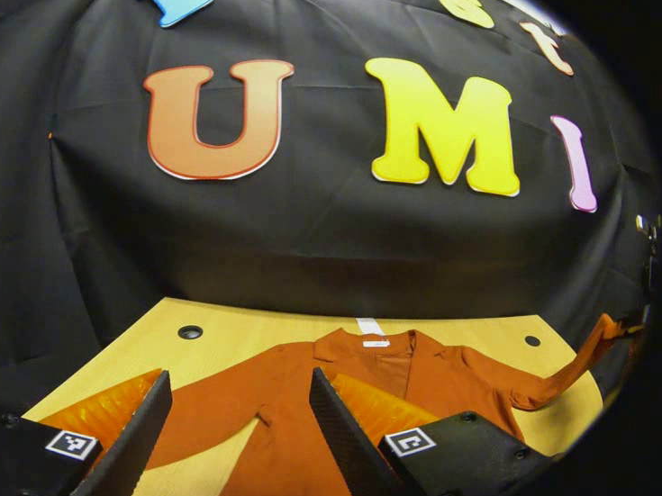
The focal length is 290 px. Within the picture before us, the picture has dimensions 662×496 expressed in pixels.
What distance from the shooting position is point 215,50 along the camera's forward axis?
1.426ft

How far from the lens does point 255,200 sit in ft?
1.685

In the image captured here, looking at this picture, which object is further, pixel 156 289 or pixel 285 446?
pixel 156 289

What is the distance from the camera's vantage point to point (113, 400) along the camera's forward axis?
0.254ft

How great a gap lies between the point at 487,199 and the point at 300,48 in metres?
0.502

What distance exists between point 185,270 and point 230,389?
0.339 metres

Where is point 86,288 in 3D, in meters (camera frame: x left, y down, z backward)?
(0.587, 0.113, -0.511)

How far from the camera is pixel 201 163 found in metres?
0.485

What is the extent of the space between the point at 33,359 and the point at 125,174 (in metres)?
0.588

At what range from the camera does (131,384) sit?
94 mm

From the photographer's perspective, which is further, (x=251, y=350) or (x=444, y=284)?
(x=444, y=284)

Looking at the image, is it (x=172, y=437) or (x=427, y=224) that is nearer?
(x=172, y=437)

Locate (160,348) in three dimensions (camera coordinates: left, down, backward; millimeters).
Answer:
(301, 215, -430)

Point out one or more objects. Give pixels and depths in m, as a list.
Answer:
- garment (292,467): 0.237 m

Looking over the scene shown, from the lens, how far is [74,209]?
1.525 ft

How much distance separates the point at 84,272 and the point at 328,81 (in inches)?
29.16

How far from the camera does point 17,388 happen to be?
298 mm

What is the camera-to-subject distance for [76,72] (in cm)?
36.0
